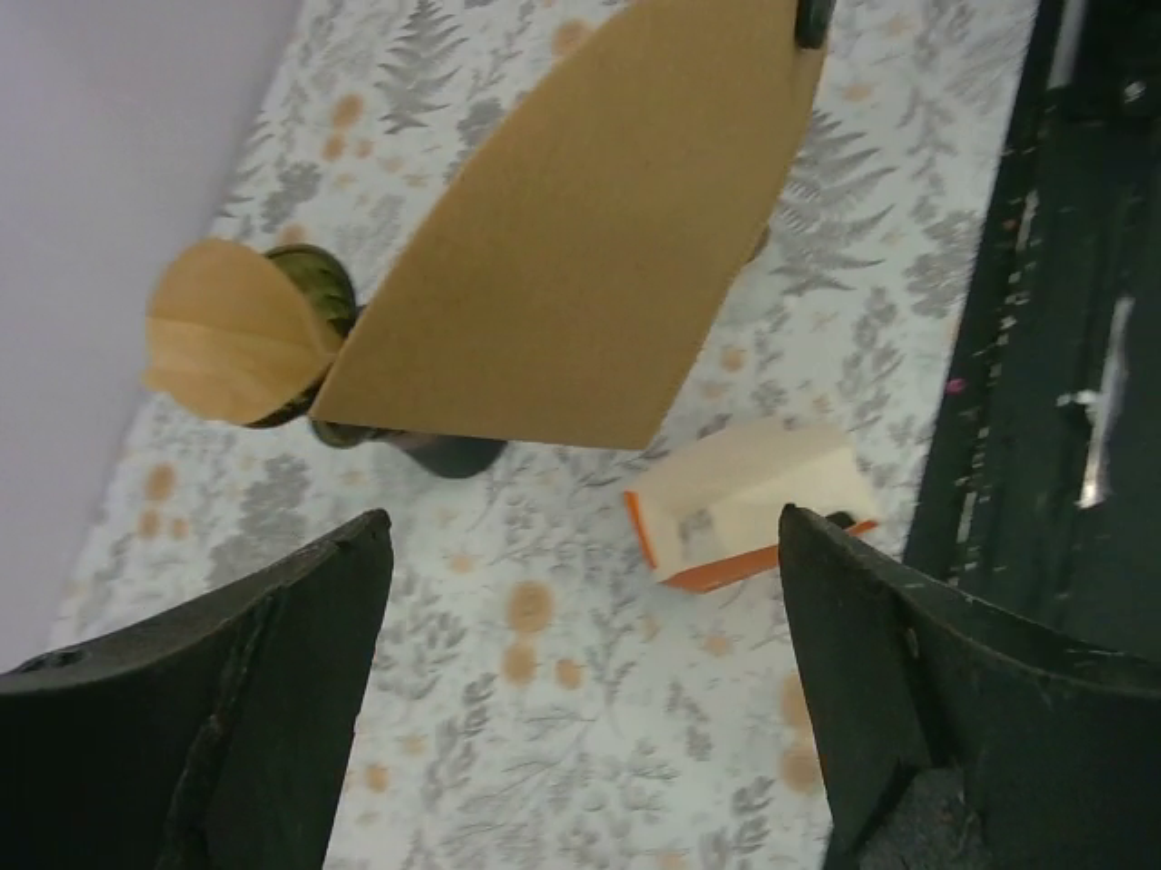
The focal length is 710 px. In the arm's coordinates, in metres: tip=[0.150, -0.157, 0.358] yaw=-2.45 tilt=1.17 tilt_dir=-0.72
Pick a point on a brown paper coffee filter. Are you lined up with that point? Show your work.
Brown paper coffee filter: pixel (240, 343)
Spot straight below the gripper: (774, 603)
Offset right in the image: about -0.264 m
Offset up in the image: about 0.141 m
Image right, in the arm's axes = (cos(yaw), sin(yaw)) = (cos(-2.45), sin(-2.45)) = (-0.770, -0.638)
Image up, in the arm's axes = (-sin(yaw), cos(yaw)) = (0.638, -0.770)
Move = offset right * image right + offset up * image up = -0.264 * (-0.770, -0.638) + 0.141 * (0.638, -0.770) = (0.293, 0.060) m
Target = tip + move = (0.150, -0.157) + (0.293, 0.060) = (0.443, -0.097) m
Distance to move = sqrt(0.293^2 + 0.060^2) = 0.299 m
Lined up (within 0.02 m)? 0.299 >= 0.02, so no
